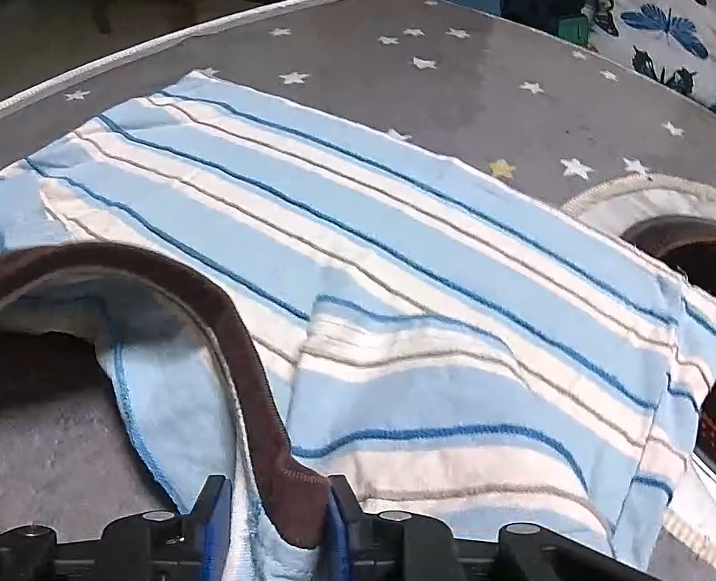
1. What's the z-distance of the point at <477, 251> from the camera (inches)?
12.0
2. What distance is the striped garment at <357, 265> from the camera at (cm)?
28.8
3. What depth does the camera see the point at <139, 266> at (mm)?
160
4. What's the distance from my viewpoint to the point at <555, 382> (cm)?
23.8
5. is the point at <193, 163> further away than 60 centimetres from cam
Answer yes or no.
No.
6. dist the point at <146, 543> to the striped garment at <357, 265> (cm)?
21.6
